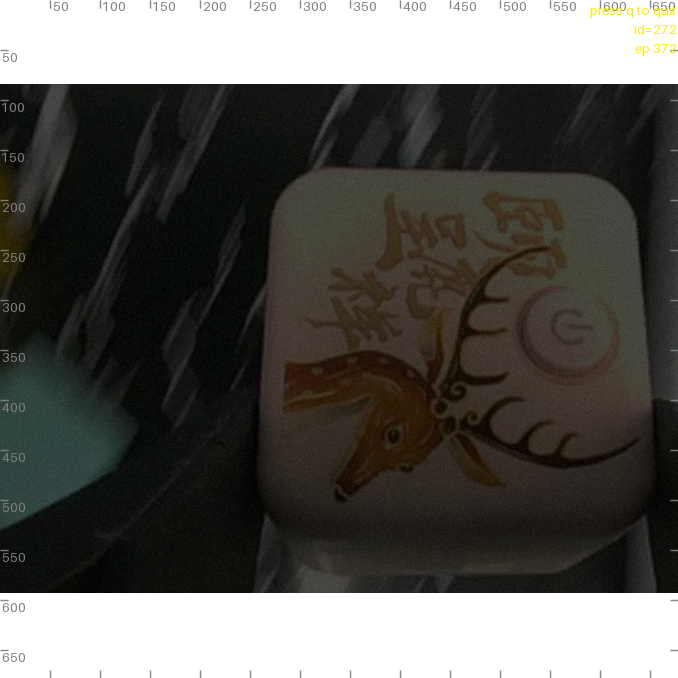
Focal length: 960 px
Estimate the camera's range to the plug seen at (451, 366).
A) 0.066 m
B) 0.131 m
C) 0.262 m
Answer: B
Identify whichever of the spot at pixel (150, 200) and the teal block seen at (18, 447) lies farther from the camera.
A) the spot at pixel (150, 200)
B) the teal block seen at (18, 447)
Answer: A
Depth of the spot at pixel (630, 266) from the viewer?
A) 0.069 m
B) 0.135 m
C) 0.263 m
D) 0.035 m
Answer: B
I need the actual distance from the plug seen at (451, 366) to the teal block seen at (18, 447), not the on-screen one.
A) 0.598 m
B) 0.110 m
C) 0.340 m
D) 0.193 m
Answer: D
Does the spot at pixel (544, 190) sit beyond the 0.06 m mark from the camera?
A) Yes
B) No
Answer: A
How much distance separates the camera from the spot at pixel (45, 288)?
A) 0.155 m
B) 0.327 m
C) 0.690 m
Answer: B
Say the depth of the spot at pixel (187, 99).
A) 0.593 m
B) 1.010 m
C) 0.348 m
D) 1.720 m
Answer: C
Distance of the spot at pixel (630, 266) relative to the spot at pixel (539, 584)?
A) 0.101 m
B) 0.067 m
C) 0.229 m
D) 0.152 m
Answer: C
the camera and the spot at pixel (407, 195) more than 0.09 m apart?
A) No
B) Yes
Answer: B
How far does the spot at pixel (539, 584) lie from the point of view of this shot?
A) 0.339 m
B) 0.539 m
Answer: A
